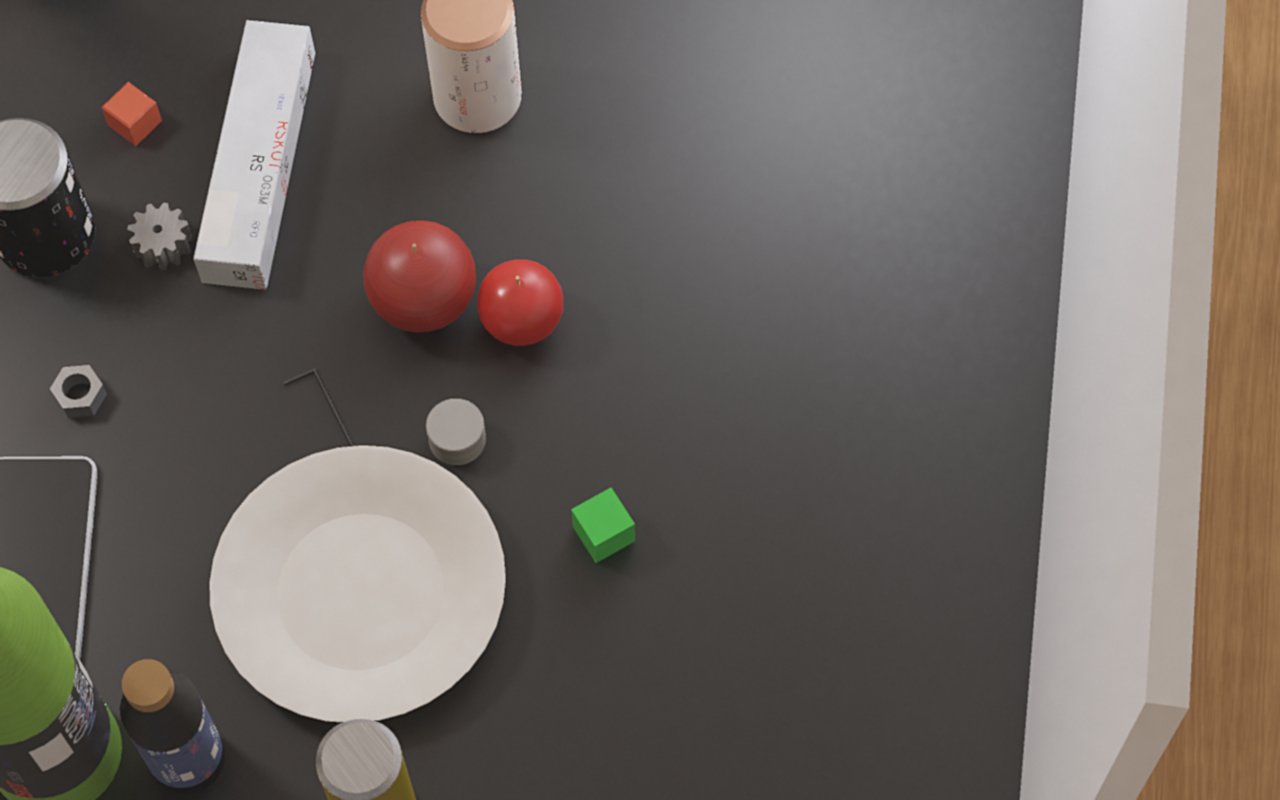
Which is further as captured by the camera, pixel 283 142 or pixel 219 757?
pixel 283 142

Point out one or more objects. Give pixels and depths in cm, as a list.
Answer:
- gear (160, 236): 190.1 cm
- cube (603, 525): 179.4 cm

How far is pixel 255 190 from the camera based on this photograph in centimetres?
189.9

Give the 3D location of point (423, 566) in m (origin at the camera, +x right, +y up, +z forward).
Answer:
(-0.150, -0.115, 1.811)

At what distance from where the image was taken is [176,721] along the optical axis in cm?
164.3

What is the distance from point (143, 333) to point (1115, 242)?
2.364 feet

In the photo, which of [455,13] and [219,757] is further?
[455,13]

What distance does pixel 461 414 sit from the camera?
1836 mm

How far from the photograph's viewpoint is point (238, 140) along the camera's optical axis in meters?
1.917

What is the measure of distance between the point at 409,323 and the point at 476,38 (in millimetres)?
207

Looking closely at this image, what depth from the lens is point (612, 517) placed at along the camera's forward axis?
1.796m

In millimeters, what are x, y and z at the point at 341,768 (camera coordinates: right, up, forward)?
(-184, -227, 1616)

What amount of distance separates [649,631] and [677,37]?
0.480m

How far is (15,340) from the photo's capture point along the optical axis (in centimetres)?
189.2

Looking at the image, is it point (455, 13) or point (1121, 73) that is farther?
point (455, 13)

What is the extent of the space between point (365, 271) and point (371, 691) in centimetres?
30.2

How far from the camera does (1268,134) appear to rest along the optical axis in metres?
2.737

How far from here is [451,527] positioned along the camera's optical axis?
1.815 metres
